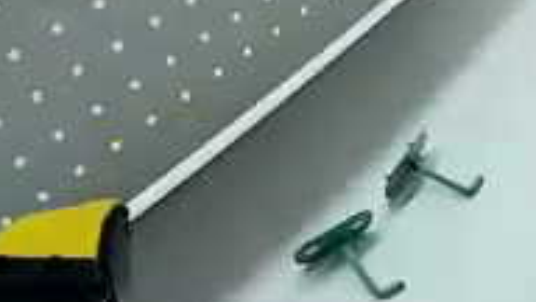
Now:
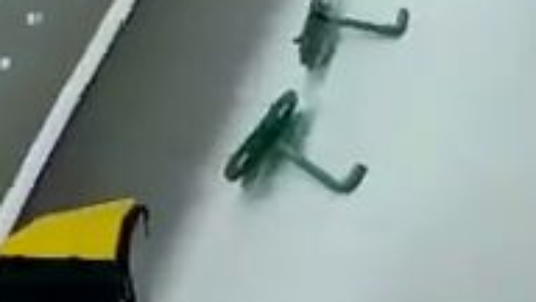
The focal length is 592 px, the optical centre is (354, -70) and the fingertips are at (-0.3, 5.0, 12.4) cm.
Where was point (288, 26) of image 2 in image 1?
[384, 165]
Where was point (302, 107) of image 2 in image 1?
[374, 228]
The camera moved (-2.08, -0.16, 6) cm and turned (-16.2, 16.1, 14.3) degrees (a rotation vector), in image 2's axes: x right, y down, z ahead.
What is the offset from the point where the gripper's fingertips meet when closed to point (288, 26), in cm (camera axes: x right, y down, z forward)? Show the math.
Match in image 1: (384, 165)
Lens distortion: too large to triangulate
Depth ≈ 27.3 cm
Right of the camera = (x − centre x) × depth / focal length = (288 − 354) × 27.3 / 592 = -3.0 cm
Down from the camera = (y − centre y) × depth / focal length = (26 − (-70)) × 27.3 / 592 = 4.4 cm
From the fingertips = (right, down, depth) − fingertips = (-3.0, 4.4, 27.3) − (-0.3, 5.0, 12.4) = (-2.7, -0.6, 14.9) cm
Would the fingertips close on that exact spot? no
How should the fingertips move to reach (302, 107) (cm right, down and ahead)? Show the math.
Match in image 1: (374, 228)
Lens distortion: too large to triangulate
Depth ≈ 24.0 cm
Right of the camera ≈ -2.2 cm
Down from the camera ≈ 7.4 cm
From the fingertips = (right, down, depth) − fingertips = (-2.2, 7.4, 24.0) − (-0.3, 5.0, 12.4) = (-1.9, 2.4, 11.6) cm
Would the fingertips close on that exact spot? no
